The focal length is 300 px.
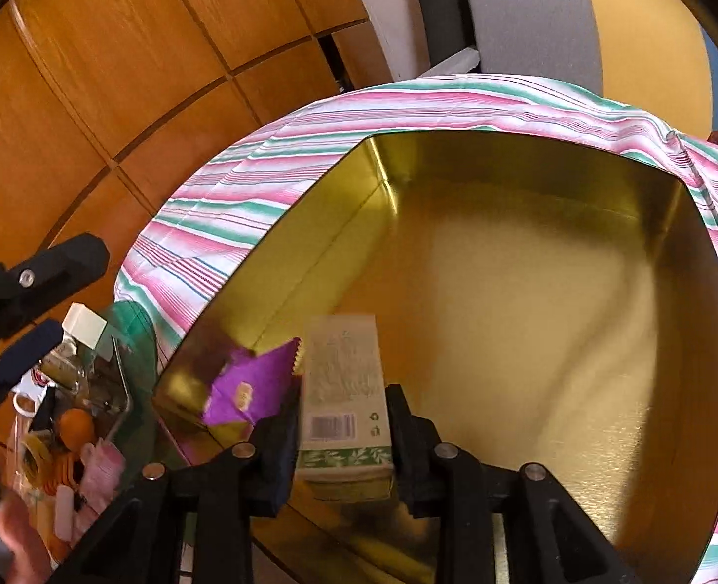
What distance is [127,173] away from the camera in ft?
1.608

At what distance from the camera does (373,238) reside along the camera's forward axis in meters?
0.236

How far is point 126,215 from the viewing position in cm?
51.8

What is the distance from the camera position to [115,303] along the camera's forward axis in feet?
1.211

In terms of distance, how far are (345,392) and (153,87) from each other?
0.780 metres

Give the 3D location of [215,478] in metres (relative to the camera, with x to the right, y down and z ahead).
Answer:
(-0.036, 0.046, 0.059)

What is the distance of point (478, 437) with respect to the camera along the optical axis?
0.419 feet

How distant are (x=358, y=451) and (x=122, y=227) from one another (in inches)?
28.08

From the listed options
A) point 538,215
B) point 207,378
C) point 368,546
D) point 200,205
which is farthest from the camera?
point 200,205

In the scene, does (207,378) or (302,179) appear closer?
(207,378)

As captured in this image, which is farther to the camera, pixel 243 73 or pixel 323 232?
pixel 243 73

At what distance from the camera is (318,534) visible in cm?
11.1

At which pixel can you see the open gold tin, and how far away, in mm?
(572, 283), 155 mm

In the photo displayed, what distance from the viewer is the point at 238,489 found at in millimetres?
57

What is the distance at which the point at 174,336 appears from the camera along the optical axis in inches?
9.69

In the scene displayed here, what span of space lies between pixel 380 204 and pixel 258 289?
13.3 cm

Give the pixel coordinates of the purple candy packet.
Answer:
(251, 387)

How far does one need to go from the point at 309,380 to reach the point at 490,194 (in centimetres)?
20.8

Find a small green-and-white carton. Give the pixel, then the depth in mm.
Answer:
[343,387], 98 mm

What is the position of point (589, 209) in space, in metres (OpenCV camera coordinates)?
(0.180, -0.067, 0.179)
